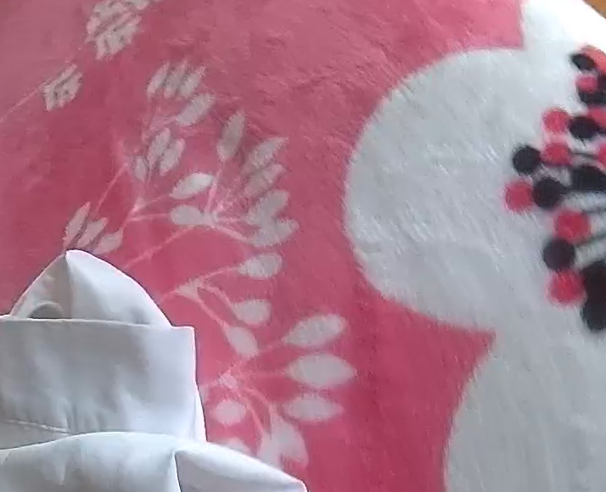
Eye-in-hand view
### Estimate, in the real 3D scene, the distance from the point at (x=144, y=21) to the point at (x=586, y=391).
About 30.5 centimeters.

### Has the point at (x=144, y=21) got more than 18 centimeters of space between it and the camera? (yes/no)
yes

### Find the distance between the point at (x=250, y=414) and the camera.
20.4 centimeters from the camera.

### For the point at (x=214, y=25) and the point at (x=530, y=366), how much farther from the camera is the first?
The point at (x=214, y=25) sits 14.2 centimeters further back.

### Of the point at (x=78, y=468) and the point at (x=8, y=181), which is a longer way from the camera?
It would be the point at (x=8, y=181).

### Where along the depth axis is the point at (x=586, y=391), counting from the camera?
Looks like 15.5 centimeters.

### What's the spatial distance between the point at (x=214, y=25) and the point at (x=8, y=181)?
Roughly 17.3 centimeters.

